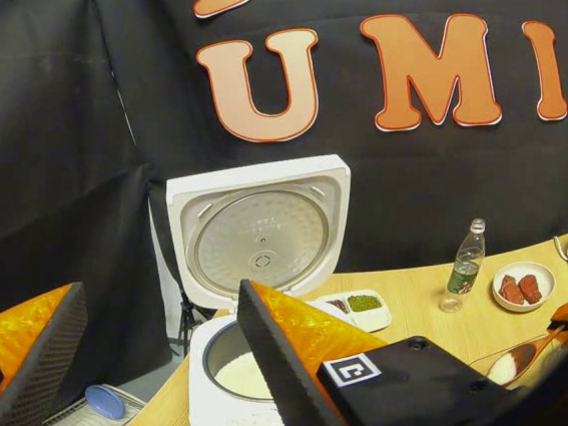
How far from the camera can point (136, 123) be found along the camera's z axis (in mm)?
886

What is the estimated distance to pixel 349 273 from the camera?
34.28 inches

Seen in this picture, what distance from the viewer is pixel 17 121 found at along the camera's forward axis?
1.495 feet

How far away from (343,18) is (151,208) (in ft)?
2.918

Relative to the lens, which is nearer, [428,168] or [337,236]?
[337,236]

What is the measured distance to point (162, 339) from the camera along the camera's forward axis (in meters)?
1.284

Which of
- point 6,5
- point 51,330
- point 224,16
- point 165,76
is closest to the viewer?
point 51,330

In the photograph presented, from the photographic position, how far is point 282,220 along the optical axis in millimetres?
418

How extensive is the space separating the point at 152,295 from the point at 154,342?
30.6cm

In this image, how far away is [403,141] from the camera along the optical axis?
0.692m

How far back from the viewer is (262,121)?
789 millimetres

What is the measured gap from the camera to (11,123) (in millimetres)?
441

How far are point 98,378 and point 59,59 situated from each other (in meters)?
1.329

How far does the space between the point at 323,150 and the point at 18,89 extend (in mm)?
724

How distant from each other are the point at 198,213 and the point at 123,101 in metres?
0.730

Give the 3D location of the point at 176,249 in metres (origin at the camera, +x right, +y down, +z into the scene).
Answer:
(-0.138, 0.056, 0.404)

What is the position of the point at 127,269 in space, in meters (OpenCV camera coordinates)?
(-0.493, 0.226, 0.950)

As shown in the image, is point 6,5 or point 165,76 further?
point 165,76

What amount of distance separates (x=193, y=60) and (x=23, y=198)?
631mm

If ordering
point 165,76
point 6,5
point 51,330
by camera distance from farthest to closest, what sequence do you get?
1. point 165,76
2. point 6,5
3. point 51,330

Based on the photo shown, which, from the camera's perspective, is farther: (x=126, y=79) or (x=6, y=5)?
(x=126, y=79)

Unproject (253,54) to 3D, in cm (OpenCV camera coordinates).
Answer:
(-4.9, -44.5, 71.9)

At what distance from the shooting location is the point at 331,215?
42.8cm
